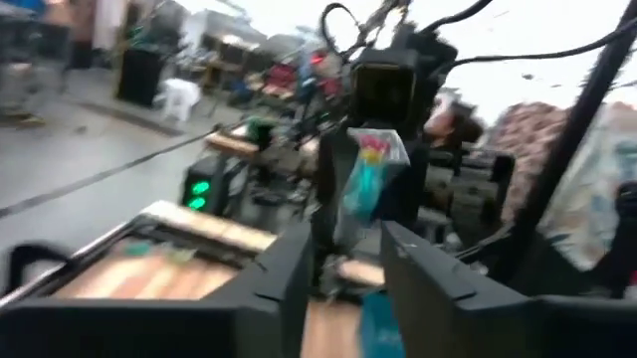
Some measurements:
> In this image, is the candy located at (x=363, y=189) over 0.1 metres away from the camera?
Yes
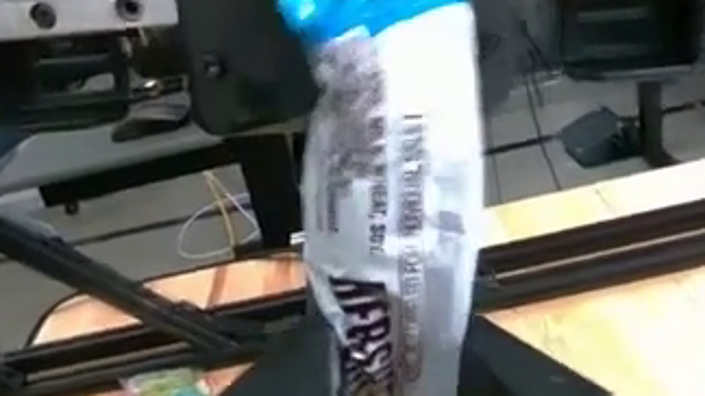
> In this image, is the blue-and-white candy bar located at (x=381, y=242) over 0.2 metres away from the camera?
No
